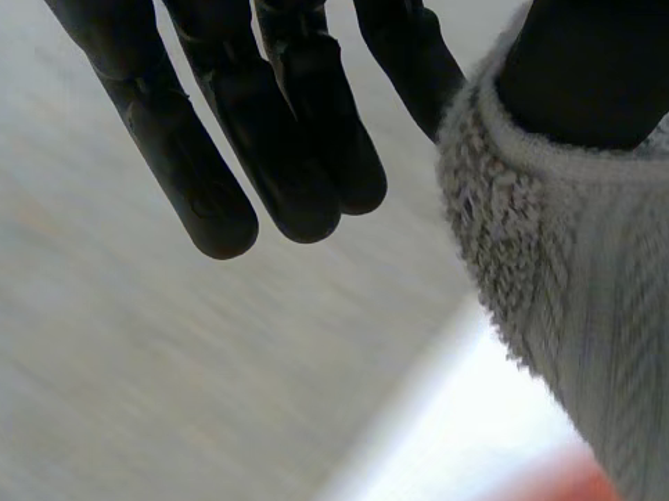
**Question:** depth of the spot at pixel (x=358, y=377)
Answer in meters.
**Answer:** 0.578 m

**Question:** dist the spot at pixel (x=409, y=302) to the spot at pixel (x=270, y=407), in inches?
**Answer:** 7.2 in

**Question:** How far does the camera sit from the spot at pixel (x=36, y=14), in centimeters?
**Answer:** 50.4 cm

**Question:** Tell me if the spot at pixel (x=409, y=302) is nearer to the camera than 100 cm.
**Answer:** Yes

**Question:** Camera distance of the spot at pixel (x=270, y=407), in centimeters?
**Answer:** 55.6 cm

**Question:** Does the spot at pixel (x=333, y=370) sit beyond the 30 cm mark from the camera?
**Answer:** Yes

